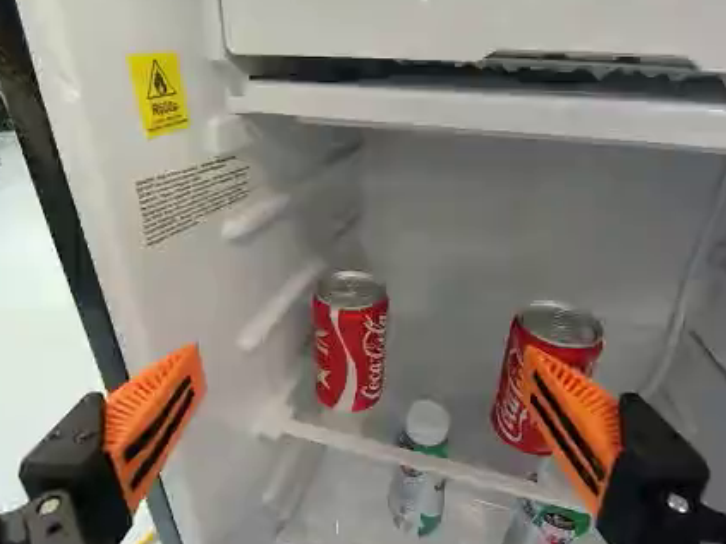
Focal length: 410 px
Is the spot at column 653, row 247 further away from the camera than the white cap at column 428, row 423? Yes.
By how much does the camera's distance to the spot at column 40, row 268 exceed its distance to the spot at column 536, row 107, in millimetres? 1156mm.
Which has the lower depth value, the spot at column 526, row 229 or the spot at column 323, row 239? The spot at column 323, row 239.
